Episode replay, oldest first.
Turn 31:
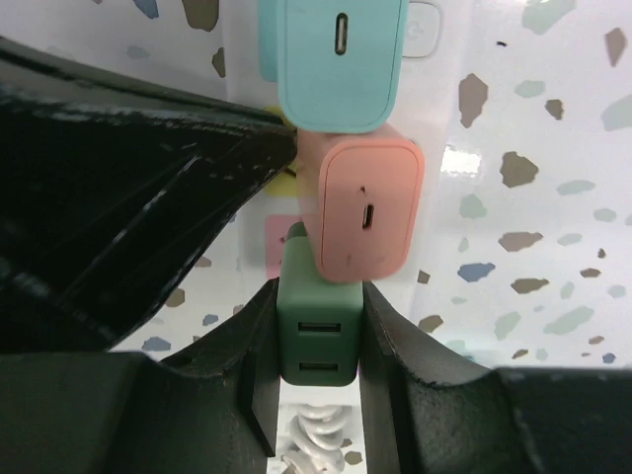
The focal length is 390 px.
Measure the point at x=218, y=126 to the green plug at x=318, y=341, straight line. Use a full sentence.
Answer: The real-world distance between the point at x=218, y=126 and the green plug at x=318, y=341 is approximately 6.5 cm.
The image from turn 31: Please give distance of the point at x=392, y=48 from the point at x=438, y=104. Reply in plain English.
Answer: Straight-line distance, the point at x=392, y=48 to the point at x=438, y=104: 8.5 cm.
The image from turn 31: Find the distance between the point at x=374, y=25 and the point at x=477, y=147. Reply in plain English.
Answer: Straight-line distance, the point at x=374, y=25 to the point at x=477, y=147: 10.5 cm.
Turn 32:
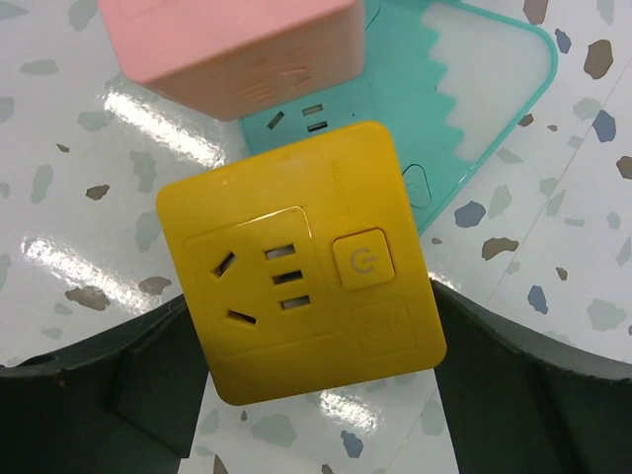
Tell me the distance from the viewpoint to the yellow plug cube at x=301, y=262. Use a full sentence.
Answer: The distance between the lens and the yellow plug cube at x=301, y=262 is 8.9 cm.
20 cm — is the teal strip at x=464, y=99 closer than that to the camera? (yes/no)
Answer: yes
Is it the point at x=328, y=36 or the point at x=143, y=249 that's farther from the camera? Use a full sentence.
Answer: Of the point at x=328, y=36 and the point at x=143, y=249, the one with the larger depth is the point at x=143, y=249.
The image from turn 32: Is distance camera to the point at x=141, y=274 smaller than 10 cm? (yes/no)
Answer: no
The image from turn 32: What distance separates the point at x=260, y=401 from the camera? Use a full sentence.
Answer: The point at x=260, y=401 appears at a camera distance of 9.7 cm.
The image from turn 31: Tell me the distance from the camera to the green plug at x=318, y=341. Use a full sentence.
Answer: From where the picture was taken, the green plug at x=318, y=341 is about 11.2 cm away.
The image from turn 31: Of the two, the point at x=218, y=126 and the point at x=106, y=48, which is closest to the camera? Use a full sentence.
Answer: For the point at x=218, y=126 versus the point at x=106, y=48, closer to the camera is the point at x=218, y=126.
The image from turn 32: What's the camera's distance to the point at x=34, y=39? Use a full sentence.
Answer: The point at x=34, y=39 appears at a camera distance of 16.3 cm.
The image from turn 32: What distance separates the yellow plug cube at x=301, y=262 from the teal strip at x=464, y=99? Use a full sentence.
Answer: Measured point to point, the yellow plug cube at x=301, y=262 and the teal strip at x=464, y=99 are 9.1 cm apart.
